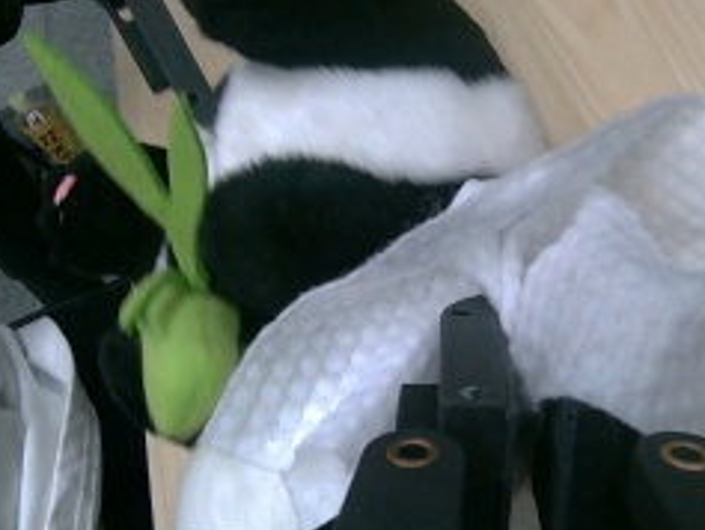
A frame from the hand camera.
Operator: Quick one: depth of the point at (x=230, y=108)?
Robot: Around 16.7 cm
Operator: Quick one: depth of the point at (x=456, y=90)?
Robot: Around 16.3 cm
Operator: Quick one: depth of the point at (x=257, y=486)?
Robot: Around 11.6 cm
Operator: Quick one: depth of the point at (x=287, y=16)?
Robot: Around 16.3 cm
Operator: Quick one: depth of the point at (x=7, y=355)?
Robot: Around 39.1 cm
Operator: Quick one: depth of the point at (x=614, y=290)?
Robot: Around 9.2 cm
